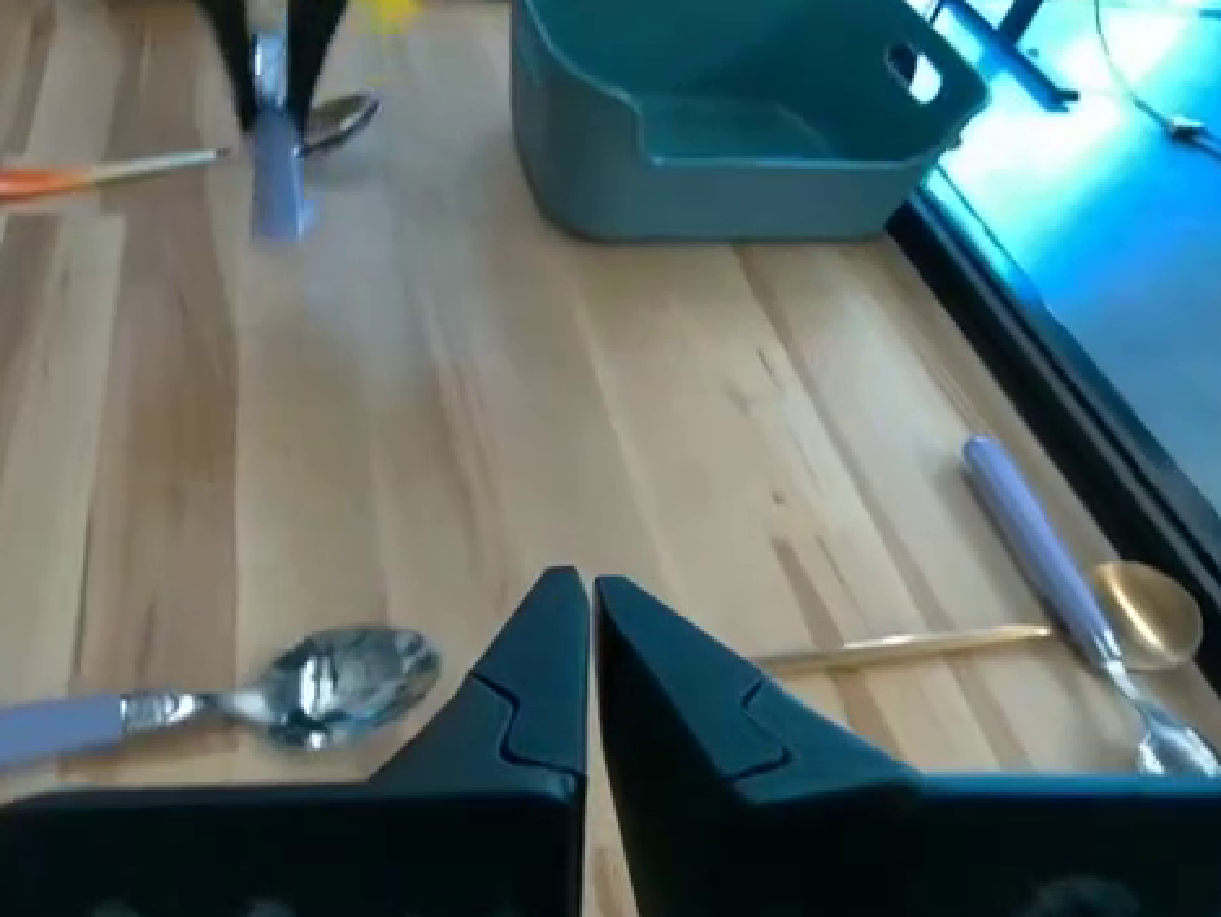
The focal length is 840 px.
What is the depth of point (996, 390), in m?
0.368
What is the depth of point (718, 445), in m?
0.320
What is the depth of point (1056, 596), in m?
0.291
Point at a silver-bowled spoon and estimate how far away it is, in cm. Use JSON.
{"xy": [341, 684], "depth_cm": 23.0}
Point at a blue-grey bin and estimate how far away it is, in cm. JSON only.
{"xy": [723, 120], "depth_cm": 46.5}
